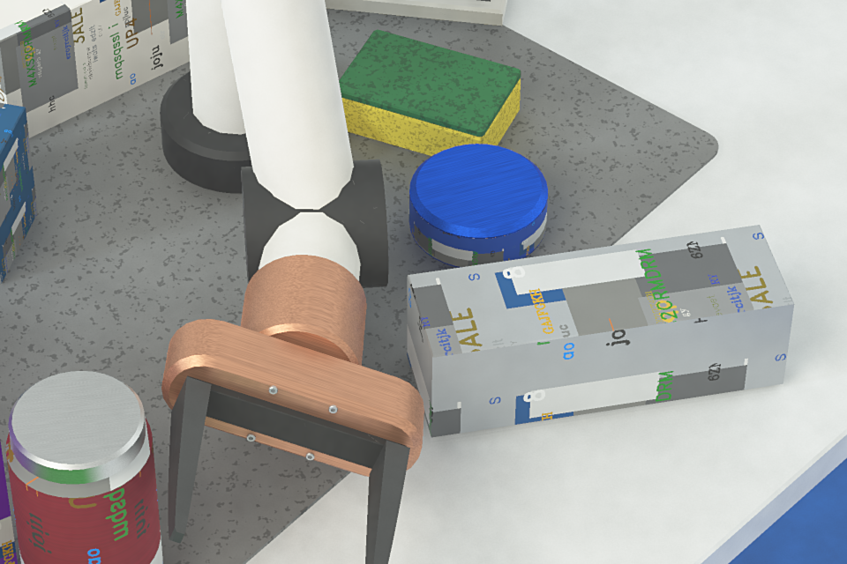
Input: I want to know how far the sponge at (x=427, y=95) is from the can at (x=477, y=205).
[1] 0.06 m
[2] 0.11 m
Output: [2]
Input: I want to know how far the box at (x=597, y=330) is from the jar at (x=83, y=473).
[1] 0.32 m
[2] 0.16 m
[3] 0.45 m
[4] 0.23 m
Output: [1]
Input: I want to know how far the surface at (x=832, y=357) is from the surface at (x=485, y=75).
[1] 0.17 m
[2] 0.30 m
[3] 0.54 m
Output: [2]
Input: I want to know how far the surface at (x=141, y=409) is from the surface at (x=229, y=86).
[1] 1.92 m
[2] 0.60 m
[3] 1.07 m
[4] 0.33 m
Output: [4]
